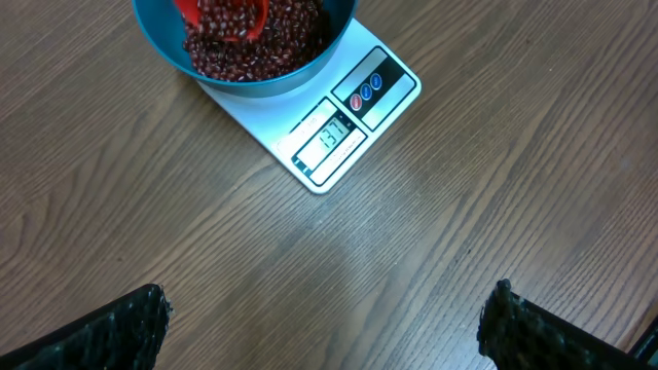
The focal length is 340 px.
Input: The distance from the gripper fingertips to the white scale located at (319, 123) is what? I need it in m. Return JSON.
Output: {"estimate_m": 0.236}
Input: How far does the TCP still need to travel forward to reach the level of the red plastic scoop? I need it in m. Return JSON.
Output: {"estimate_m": 0.222}
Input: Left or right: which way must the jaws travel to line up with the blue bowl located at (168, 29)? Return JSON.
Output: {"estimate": "left"}
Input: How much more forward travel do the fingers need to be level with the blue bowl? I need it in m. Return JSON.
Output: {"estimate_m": 0.226}
